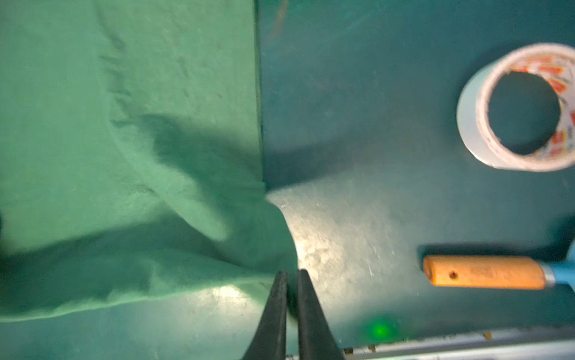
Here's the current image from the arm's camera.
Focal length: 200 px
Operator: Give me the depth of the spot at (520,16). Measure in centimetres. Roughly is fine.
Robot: It's about 18 cm away.
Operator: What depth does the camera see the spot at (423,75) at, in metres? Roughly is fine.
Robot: Looks like 0.19 m.
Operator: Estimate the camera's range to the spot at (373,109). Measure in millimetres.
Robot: The depth is 196 mm.
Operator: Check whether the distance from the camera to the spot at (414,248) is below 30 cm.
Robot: yes
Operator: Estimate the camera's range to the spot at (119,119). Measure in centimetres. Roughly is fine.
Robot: I'd estimate 22 cm.
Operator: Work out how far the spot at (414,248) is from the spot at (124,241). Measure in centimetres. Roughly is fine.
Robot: Somewhere around 30 cm.
